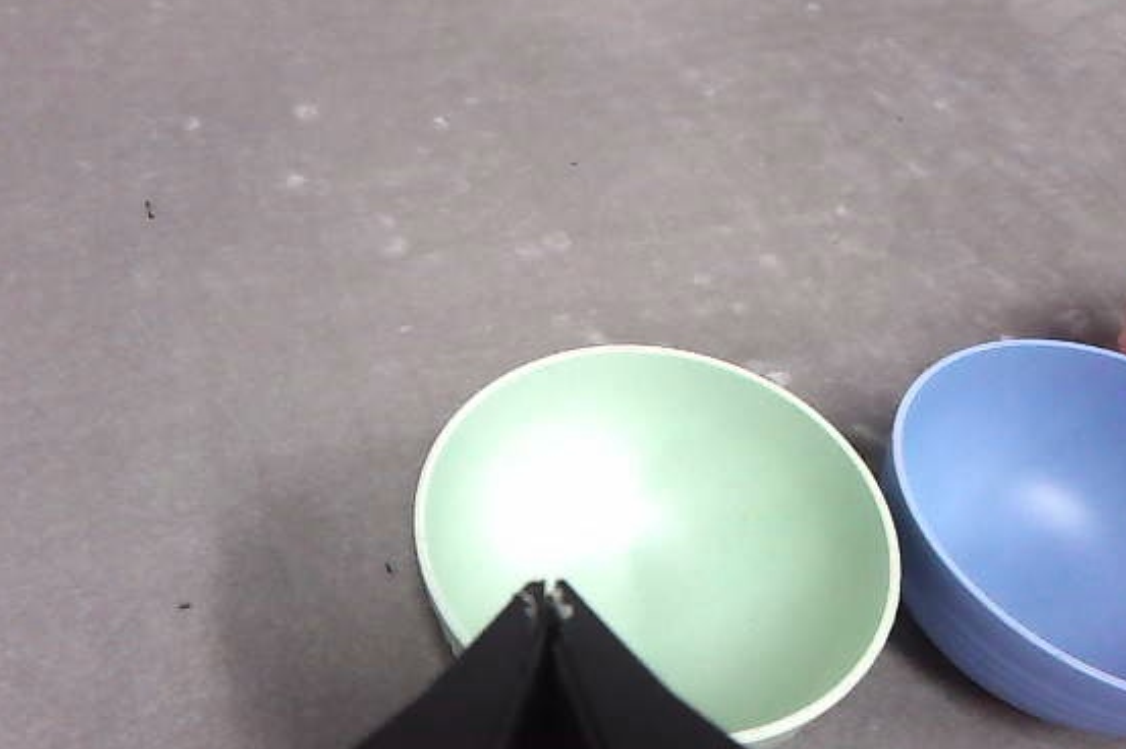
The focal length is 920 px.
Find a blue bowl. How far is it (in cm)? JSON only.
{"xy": [1031, 479], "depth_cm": 38.5}
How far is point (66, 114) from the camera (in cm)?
55.8
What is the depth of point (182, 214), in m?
0.499
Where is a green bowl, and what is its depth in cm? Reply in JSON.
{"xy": [660, 479], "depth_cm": 36.3}
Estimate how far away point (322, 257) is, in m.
0.482
